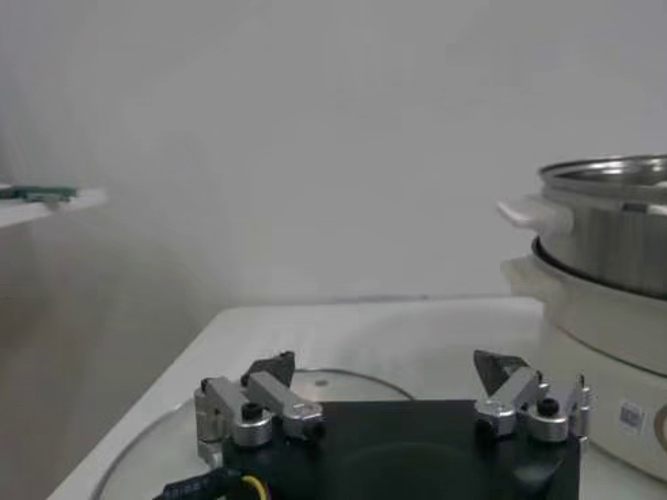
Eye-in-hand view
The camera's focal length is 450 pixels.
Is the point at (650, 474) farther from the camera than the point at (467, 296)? nope
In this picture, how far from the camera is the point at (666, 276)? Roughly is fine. 26 centimeters
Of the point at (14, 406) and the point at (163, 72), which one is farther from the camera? the point at (14, 406)
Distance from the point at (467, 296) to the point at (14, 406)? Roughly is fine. 84 centimeters
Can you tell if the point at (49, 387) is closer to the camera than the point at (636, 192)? nope
